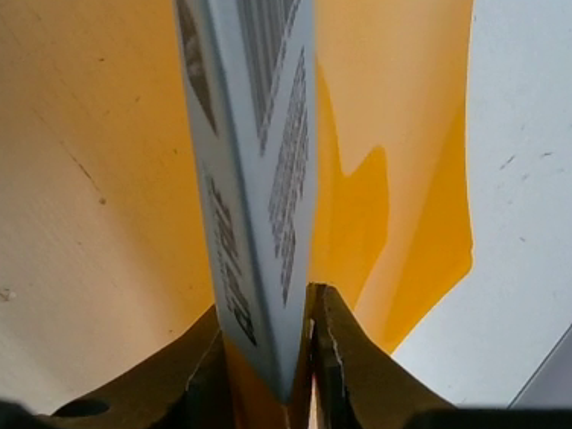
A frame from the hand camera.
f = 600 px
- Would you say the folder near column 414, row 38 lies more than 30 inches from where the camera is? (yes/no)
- No.
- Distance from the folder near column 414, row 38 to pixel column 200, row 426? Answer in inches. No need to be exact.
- 11 inches.
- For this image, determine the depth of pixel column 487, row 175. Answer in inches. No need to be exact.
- 14 inches.
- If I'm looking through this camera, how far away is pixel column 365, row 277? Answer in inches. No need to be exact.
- 13 inches.
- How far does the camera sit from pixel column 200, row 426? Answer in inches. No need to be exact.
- 3 inches.
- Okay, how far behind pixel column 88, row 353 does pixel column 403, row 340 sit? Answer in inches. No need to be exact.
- 5 inches.
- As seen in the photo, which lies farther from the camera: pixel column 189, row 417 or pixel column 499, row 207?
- Pixel column 499, row 207.
